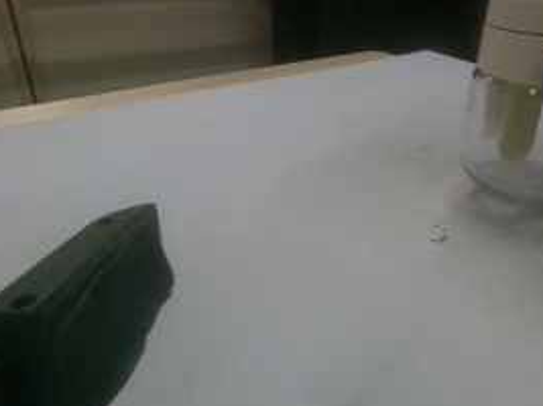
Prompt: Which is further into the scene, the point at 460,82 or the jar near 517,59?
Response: the point at 460,82

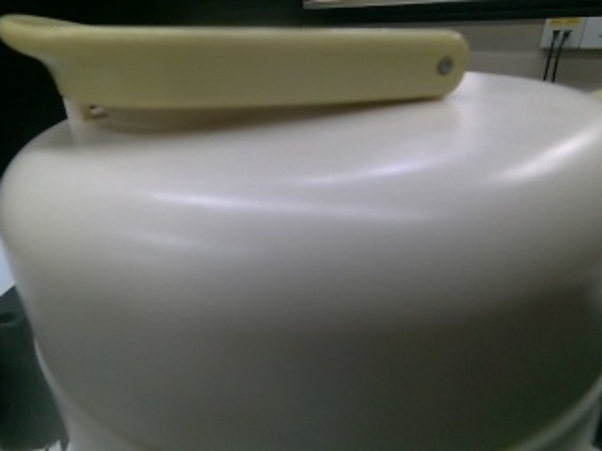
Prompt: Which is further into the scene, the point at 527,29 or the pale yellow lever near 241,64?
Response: the point at 527,29

